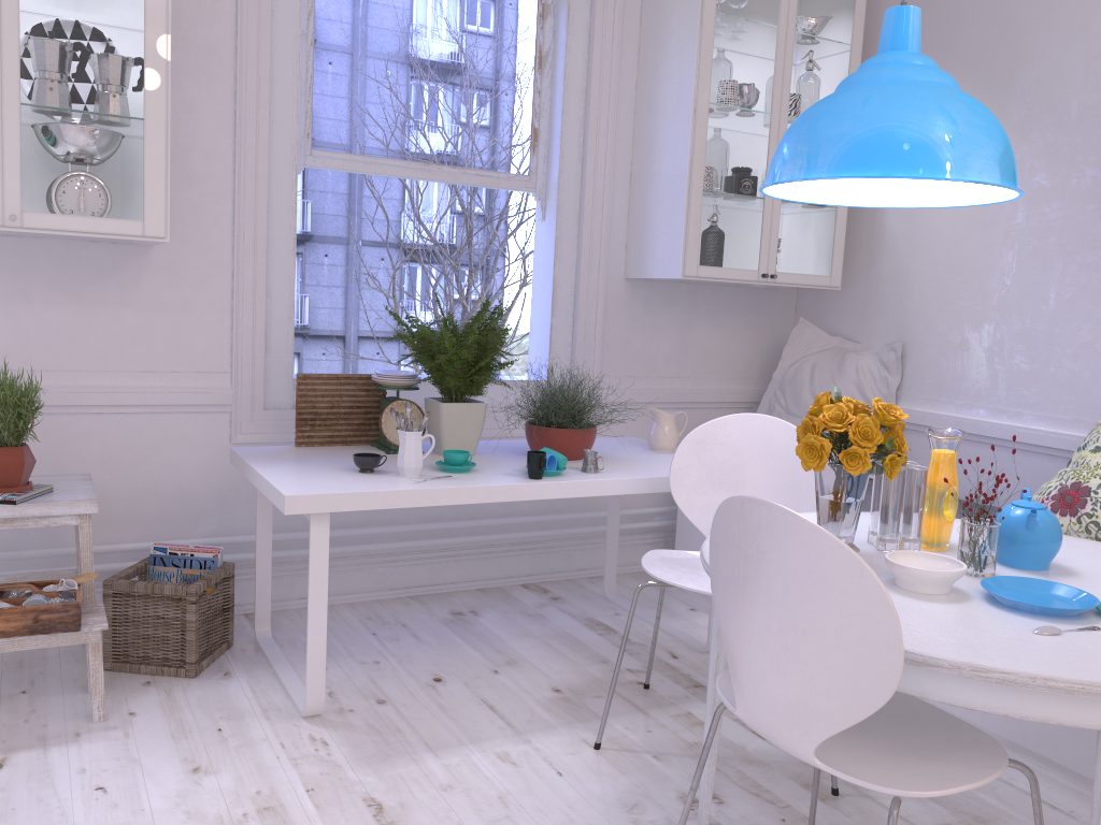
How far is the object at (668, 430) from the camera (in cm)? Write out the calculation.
Edges: (662, 409), (662, 452)
True size ≈ 15.3 cm
Size in pixels = 452 - 409 = 43 px
Focal length ≈ 950 px
Distance = focal length · true size / size in pixels = 950 · 15.3 / 43 = 338.0 cm
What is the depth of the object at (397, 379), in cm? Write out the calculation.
Edges: (371, 378), (423, 378)
True size ≈ 16.6 cm
Size in pixels = 423 - 371 = 52 px
Distance = focal length · true size / size in pixels = 950 · 16.6 / 52 = 303.3 cm
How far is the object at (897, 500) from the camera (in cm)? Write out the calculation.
Edges: (909, 461), (900, 549)
True size ≈ 19.6 cm
Size in pixels = √((909 - 900)² + (549 - 461)²) = 88 px
Distance = focal length · true size / size in pixels = 950 · 19.6 / 88 = 211.6 cm
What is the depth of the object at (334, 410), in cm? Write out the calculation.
Edges: (295, 397), (385, 397)
True size ≈ 29.3 cm
Size in pixels = 385 - 295 = 90 px
Distance = focal length · true size / size in pixels = 950 · 29.3 / 90 = 309.3 cm
